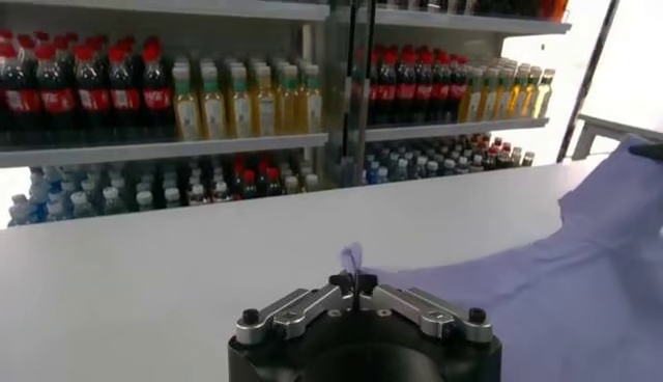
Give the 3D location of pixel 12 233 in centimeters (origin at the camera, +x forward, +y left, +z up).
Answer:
(41.4, 39.0, -4.4)

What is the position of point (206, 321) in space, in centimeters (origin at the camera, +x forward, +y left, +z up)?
(31.4, 11.5, -11.5)

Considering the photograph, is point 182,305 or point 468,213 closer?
point 182,305

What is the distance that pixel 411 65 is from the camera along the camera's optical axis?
113.4 cm

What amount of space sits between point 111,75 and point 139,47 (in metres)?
0.297

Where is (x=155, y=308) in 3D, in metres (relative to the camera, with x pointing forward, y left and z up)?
(0.323, 0.167, -0.106)

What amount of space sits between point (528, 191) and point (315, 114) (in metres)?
0.658

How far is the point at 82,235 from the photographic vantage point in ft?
1.371

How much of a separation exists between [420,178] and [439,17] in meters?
0.549

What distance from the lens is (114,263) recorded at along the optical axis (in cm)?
37.6

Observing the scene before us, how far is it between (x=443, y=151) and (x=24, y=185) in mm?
1546

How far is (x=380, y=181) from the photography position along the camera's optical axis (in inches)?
49.11

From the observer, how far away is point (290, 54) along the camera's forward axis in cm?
127.5

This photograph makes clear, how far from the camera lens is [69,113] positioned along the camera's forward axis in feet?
2.745

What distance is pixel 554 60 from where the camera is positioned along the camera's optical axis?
1967mm

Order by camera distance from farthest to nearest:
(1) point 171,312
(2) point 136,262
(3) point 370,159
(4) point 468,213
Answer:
(3) point 370,159, (4) point 468,213, (2) point 136,262, (1) point 171,312

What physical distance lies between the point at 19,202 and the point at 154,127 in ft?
1.362

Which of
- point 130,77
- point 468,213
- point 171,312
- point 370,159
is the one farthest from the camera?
point 370,159

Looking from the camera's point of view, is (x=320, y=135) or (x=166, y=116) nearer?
(x=166, y=116)

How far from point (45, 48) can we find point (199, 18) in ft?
1.456

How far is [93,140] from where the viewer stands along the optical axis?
889 millimetres

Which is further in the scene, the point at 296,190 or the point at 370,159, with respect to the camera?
the point at 370,159

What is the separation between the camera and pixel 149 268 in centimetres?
37.2
